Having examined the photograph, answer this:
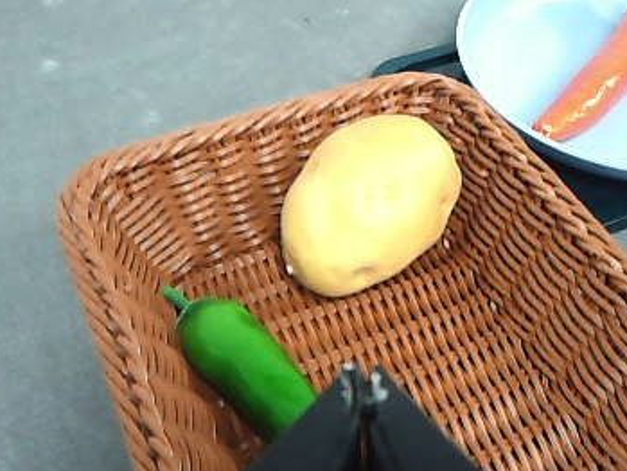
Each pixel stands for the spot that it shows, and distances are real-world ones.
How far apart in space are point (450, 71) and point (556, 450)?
255 mm

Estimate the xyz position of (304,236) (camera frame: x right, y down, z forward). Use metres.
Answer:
(-0.004, 0.000, 0.332)

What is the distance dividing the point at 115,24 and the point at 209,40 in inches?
2.47

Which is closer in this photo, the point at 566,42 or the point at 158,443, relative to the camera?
the point at 158,443

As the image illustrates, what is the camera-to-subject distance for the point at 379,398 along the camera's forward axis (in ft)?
0.38

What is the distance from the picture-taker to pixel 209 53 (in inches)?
20.18

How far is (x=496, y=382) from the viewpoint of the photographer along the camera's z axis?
1.098ft

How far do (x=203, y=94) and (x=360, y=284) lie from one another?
19.4 cm

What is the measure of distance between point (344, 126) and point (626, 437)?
7.27 inches

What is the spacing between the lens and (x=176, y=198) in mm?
372

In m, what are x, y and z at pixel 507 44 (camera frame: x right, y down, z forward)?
(0.119, -0.118, 0.495)

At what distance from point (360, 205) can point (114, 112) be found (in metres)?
0.21

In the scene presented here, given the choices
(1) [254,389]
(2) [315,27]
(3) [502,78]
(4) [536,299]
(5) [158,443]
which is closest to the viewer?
(5) [158,443]

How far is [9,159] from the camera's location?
450 millimetres

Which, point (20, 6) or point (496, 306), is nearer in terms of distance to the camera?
point (496, 306)

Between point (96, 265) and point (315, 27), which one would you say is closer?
point (96, 265)

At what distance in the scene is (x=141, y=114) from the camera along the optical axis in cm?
47.4

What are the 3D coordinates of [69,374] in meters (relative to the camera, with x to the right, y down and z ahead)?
(-0.104, 0.060, 0.359)

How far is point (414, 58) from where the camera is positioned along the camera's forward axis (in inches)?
19.37

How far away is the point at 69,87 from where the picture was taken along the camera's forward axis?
49.0 cm

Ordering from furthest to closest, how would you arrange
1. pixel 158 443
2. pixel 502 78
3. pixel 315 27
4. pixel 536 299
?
pixel 315 27 → pixel 502 78 → pixel 536 299 → pixel 158 443

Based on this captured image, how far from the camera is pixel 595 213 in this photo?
0.41 metres

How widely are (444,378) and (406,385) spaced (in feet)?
0.05
